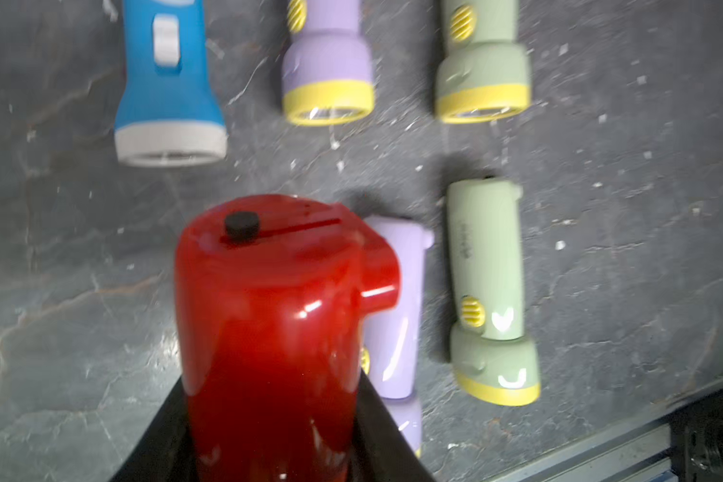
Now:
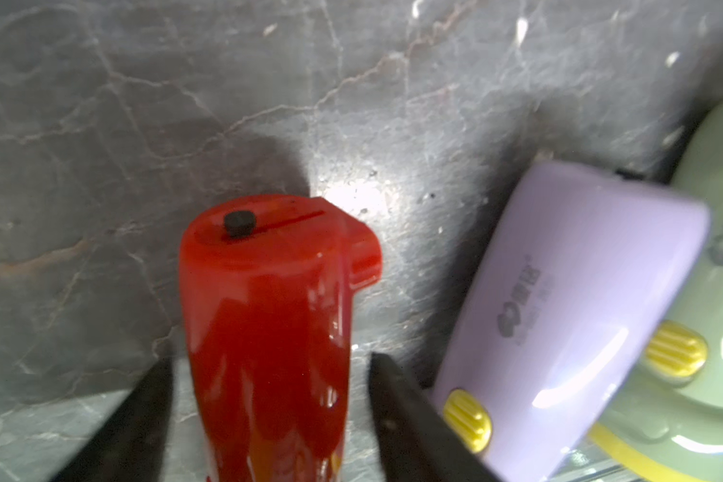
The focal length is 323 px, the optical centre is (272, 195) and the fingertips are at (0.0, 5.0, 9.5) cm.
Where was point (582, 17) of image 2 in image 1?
[366, 158]
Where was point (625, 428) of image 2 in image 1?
[469, 370]
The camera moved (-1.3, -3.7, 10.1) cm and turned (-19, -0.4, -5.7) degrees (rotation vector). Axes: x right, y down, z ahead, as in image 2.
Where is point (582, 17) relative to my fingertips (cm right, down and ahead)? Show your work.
Match in image 1: (366, 158)
Lens distortion: small
Without the rotation = (366, 158) rotated by (19, 0.4, 5.7) degrees = (387, 52)
Parallax in x = 387 - 582 = -195 px
Pixels from centre = 387 - 272 = 115 px
Depth = (focal length * move right - pixels from centre * move ahead) / parallax = (323 * (-1.3) - 115 * 10.1) / (-195) = (-419.9 - 1161.5) / (-195) = -1581.4 / (-195) = 8.1 cm
Right of the camera ≈ 7.8 cm
Down from the camera ≈ -4.2 cm
Offset = (right, down, depth) - fingertips = (7.8, -4.2, 8.1) - (0.0, 5.0, 9.5) = (7.8, -9.2, -1.4) cm
Is that point where the fingertips would close? no
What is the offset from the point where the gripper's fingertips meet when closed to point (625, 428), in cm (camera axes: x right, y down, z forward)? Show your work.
Match in image 1: (469, 370)
Lens distortion: small
Without the rotation = (469, 370) rotated by (19, 0.4, 5.7) degrees = (438, 265)
Parallax in x = 438 - 625 = -187 px
Pixels from centre = 438 - 272 = 166 px
Depth = (focal length * move right - pixels from centre * move ahead) / parallax = (323 * (-1.3) - 166 * 10.1) / (-187) = (-419.9 - 1676.6) / (-187) = -2096.5 / (-187) = 11.2 cm
Right of the camera ≈ 12.3 cm
Down from the camera ≈ 7.6 cm
Offset = (right, down, depth) - fingertips = (12.3, 7.6, 11.2) - (0.0, 5.0, 9.5) = (12.3, 2.6, 1.7) cm
Is that point where the fingertips would close? no
